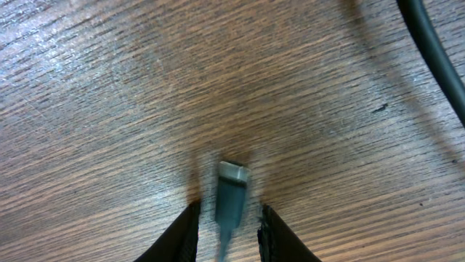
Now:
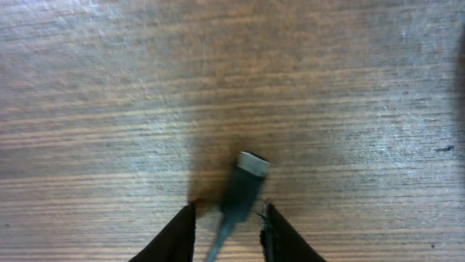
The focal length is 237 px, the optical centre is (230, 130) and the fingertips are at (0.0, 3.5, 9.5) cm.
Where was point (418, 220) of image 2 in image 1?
[393, 182]
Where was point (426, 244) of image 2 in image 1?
[413, 205]
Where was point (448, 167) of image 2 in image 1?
[394, 125]
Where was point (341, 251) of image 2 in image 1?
[332, 233]
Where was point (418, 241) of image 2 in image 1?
[404, 203]
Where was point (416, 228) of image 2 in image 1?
[395, 191]
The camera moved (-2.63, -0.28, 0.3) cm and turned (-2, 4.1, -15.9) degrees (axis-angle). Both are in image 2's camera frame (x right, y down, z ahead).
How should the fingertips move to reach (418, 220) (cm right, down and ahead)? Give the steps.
Same point in image 1: (393, 182)
Lens distortion: small
Without the rotation = (393, 182) rotated by (2, -4.1, 15.9) degrees = (350, 210)
Shift in x = 350 - 418 = -68 px
Pixels from centre = 350 - 230 = 120 px
Depth = (focal length * move right - pixels from centre * move ahead) / shift = (237 * (-2.63) - 120 * 0.3) / (-68) = (-623.31 - 36) / (-68) = -659.31 / (-68) = 9.7 cm
Right of the camera = (x - centre x) * depth / focal length = (418 - 230) * 9.7 / 237 = 7.7 cm
Down from the camera = (y - centre y) * depth / focal length = (220 - 130) * 9.7 / 237 = 3.7 cm
From the fingertips = (right, down, depth) - fingertips = (7.7, 3.7, 9.7) - (0.0, 3.5, 9.5) = (7.7, 0.2, 0.2) cm
Between the fingers? no
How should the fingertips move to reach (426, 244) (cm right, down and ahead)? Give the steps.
Same point in image 1: (413, 205)
Lens distortion: small
Without the rotation = (413, 205) rotated by (2, -4.1, 15.9) degrees = (361, 235)
Shift in x = 361 - 426 = -65 px
Pixels from centre = 361 - 230 = 131 px
Depth = (focal length * move right - pixels from centre * move ahead) / shift = (237 * (-2.63) - 131 * 0.3) / (-65) = (-623.31 - 39.3) / (-65) = -662.61 / (-65) = 10.2 cm
Right of the camera: about 8.6 cm
Down from the camera: about 5.0 cm
From the fingertips = (right, down, depth) - fingertips = (8.6, 5.0, 10.2) - (0.0, 3.5, 9.5) = (8.6, 1.5, 0.7) cm
Between the fingers? no
